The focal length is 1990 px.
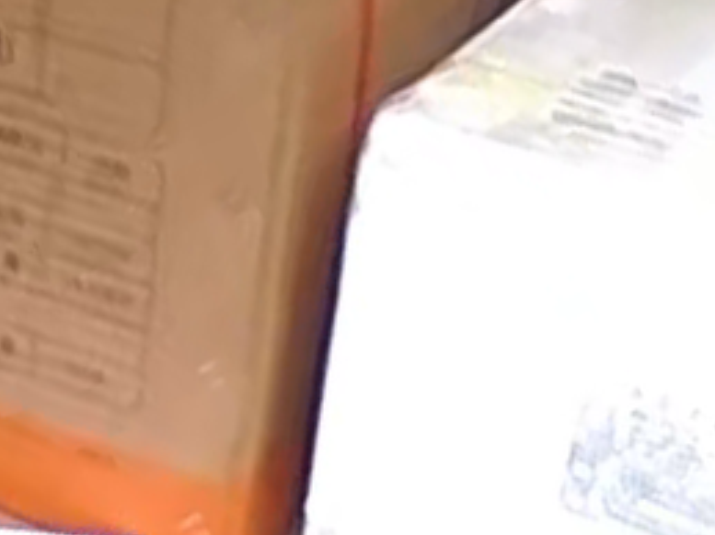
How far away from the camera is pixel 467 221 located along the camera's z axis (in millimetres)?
820

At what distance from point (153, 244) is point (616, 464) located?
0.733 ft

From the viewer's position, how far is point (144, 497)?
37.75 inches

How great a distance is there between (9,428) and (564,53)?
1.053ft

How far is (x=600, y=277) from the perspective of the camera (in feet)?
2.64

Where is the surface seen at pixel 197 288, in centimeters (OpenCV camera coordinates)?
(-7.2, 0.9, 89.0)

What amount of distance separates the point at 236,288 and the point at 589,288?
0.537 feet

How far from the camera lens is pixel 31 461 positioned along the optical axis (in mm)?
975

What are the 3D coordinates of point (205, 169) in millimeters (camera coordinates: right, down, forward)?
(-65, -42, 847)

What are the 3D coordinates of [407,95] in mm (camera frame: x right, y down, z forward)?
(20, -72, 844)

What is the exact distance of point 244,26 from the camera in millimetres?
792

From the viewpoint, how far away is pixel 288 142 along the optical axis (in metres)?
0.83

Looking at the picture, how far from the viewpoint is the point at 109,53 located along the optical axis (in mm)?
840

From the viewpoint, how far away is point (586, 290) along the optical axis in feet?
2.65

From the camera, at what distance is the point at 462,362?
84.7 centimetres

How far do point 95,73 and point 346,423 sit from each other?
19.1 centimetres
